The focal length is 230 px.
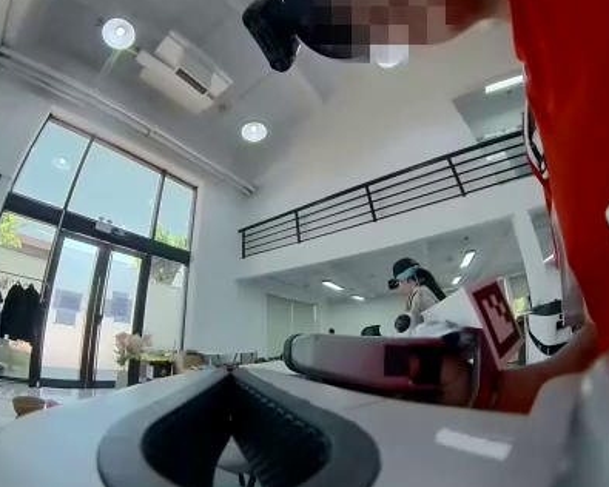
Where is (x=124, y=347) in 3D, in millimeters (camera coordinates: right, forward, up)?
(-746, 742, -459)

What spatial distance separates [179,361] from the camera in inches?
123.48

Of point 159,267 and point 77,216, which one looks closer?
point 77,216

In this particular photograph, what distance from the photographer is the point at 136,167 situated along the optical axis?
3805mm

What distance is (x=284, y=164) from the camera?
18.356 feet

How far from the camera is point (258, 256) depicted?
5125mm

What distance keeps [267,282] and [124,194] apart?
4.081 metres

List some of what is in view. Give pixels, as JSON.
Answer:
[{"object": "bowl", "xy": [31, 403]}]

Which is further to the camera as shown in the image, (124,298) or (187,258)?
(187,258)

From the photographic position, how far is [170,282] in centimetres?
392.3

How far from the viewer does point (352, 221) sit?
4520mm

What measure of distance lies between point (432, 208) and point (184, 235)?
472.8 cm

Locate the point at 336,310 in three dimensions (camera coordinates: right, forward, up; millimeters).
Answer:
(1126, 7817, -2199)

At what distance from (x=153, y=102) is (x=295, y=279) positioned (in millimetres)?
5266

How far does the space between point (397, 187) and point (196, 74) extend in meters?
3.872

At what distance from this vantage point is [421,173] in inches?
163.27

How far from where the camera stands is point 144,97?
3698 mm

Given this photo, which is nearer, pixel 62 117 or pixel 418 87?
pixel 62 117
